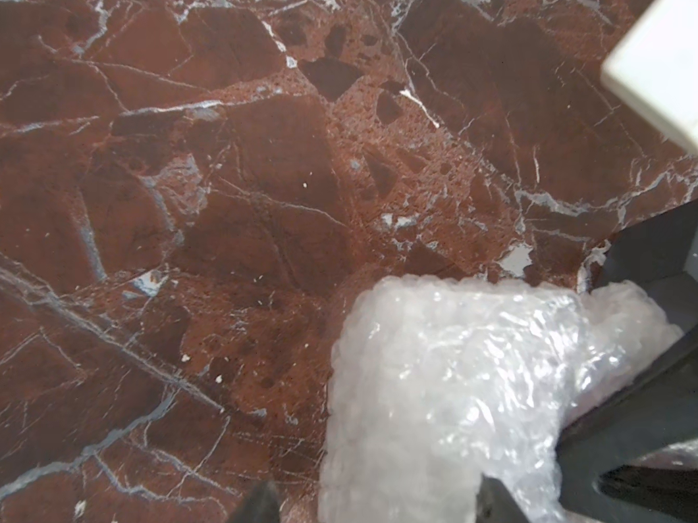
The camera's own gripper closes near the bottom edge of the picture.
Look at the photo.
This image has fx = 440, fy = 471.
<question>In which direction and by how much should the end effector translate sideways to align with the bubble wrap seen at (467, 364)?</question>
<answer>23 millimeters right</answer>
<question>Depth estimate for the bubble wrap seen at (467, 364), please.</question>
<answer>approximately 112 millimeters</answer>
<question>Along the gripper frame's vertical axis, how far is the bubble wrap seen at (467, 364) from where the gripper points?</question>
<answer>14 millimeters up</answer>
